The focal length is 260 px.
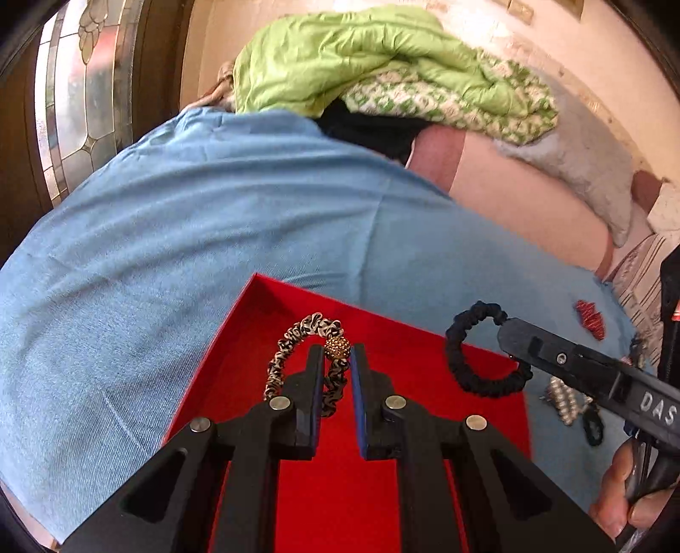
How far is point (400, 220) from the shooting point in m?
0.36

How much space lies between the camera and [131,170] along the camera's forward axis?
26.6 cm

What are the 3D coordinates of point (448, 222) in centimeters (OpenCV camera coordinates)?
(19.3, -10.9, 42.0)

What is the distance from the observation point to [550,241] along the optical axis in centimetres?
53.9

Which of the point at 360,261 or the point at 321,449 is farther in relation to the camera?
the point at 360,261

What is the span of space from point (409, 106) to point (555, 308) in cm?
50.4

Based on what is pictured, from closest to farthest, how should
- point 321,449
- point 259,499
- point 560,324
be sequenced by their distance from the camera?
point 259,499 → point 321,449 → point 560,324

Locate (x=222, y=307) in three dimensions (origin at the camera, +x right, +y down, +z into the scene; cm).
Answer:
(-9.0, 1.8, 18.8)

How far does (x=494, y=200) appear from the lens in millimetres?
525

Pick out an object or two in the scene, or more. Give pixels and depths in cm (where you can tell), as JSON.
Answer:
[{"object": "red bow", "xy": [588, 312]}, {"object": "red tray", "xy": [238, 340], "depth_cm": 16.9}, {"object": "leopard-print bracelet", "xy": [293, 340]}, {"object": "green quilt", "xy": [361, 55]}, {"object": "blue bedspread", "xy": [169, 238], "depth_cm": 21.2}]

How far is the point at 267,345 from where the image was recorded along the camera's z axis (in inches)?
6.86

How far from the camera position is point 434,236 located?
1.203ft

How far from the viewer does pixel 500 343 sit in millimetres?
112

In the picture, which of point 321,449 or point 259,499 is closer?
point 259,499

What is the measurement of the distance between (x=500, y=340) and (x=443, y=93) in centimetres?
59.5

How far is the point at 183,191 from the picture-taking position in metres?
0.26

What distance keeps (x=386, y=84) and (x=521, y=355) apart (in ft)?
2.03
